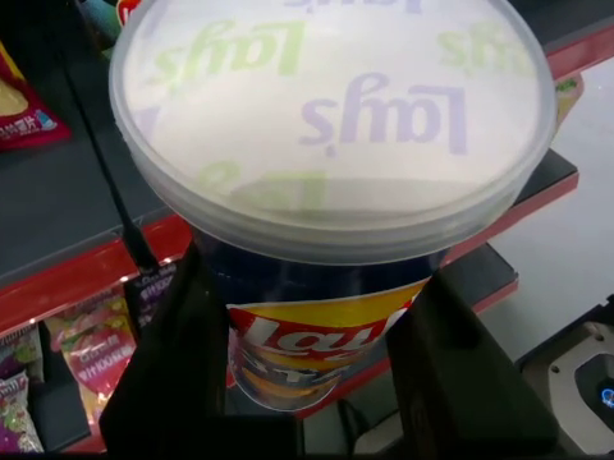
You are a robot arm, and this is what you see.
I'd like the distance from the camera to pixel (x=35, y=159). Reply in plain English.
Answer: Pixel (x=35, y=159) has a depth from the camera of 15.4 inches.
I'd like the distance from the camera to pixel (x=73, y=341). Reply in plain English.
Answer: Pixel (x=73, y=341) has a depth from the camera of 25.9 inches.
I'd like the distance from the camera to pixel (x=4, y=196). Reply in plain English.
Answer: Pixel (x=4, y=196) has a depth from the camera of 14.3 inches.
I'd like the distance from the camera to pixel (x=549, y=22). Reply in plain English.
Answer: Pixel (x=549, y=22) has a depth from the camera of 19.7 inches.
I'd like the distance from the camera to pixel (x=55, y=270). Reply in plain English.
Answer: Pixel (x=55, y=270) has a depth from the camera of 12.3 inches.
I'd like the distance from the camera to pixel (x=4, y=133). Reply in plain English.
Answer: Pixel (x=4, y=133) has a depth from the camera of 15.0 inches.
